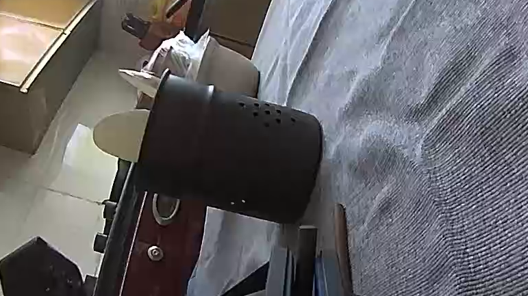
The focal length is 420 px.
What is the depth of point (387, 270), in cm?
13.8
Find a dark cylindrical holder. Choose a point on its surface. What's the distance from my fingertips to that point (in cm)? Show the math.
Where the fingertips would meet: pixel (301, 265), depth ≈ 12.9 cm
Dark cylindrical holder: pixel (247, 156), depth ≈ 23.1 cm
Forward = object depth - fingertip depth = 23.1 - 12.9 = 10.2 cm
Right of the fingertips ≈ -2.9 cm
Down from the fingertips ≈ -3.3 cm
Distance = sqrt(forward^2 + right^2 + down^2) = sqrt(10.2^2 + (-2.9)^2 + (-3.3)^2) = 11.1 cm
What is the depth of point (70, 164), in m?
1.409
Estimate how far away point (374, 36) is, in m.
0.203
